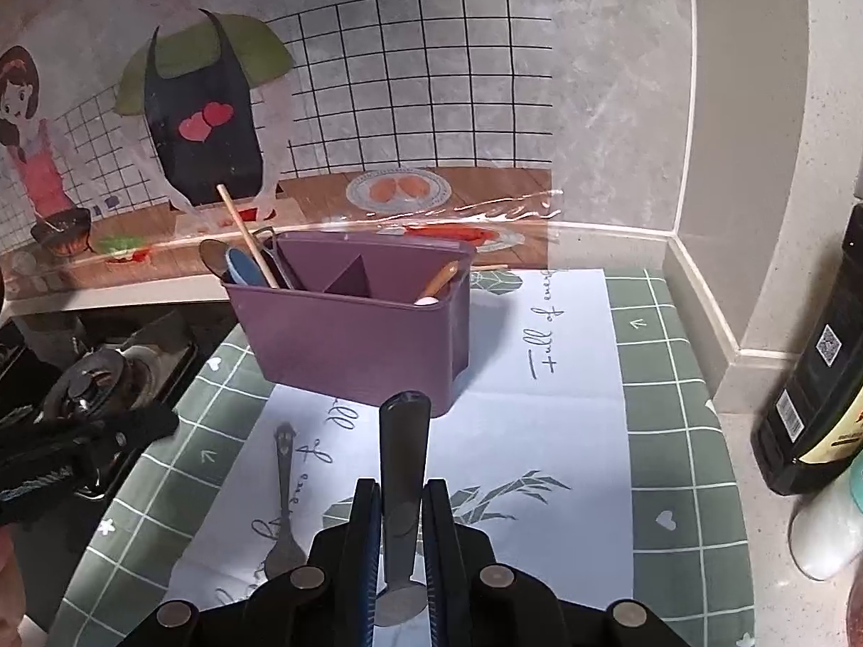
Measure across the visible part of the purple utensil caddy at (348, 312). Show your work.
Actual span ≈ 13.7 cm
Endpoints: (339, 397), (357, 232)
Span in pixels = √((357 − 339)² + (397 − 232)²) = 166 px
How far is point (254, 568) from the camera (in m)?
0.26
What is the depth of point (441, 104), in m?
0.37
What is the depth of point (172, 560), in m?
0.27
